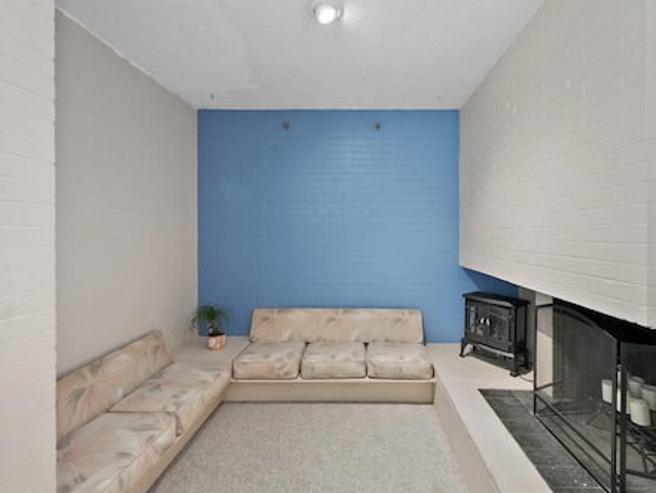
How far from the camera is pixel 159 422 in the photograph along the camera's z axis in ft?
7.88

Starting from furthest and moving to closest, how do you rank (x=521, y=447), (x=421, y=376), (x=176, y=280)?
1. (x=176, y=280)
2. (x=421, y=376)
3. (x=521, y=447)

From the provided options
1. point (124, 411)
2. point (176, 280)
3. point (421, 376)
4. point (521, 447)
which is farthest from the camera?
point (176, 280)

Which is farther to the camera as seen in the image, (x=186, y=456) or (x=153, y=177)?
(x=153, y=177)

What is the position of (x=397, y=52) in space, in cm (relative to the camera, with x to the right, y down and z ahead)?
(52, -140, 268)

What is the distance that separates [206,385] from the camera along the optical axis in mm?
2973

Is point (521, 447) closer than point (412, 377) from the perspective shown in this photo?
Yes

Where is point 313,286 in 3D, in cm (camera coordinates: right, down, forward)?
(-14, 44, 414)

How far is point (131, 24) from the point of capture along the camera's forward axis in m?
2.50

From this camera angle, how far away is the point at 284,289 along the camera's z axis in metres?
4.18

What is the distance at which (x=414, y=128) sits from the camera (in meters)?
3.96

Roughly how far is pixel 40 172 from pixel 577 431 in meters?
2.83

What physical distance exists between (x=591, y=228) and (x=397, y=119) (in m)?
2.77

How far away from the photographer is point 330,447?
274 centimetres

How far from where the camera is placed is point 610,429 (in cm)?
171

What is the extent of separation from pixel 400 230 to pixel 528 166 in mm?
1893

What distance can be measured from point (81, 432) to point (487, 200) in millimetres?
3143

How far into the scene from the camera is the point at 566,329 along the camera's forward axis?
6.99 ft

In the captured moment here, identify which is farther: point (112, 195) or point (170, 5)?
point (112, 195)

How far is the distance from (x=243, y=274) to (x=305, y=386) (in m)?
1.43

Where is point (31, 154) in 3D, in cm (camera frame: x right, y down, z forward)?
(-111, -35, 153)

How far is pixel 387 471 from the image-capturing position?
246 centimetres

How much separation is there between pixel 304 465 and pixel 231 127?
3.30m
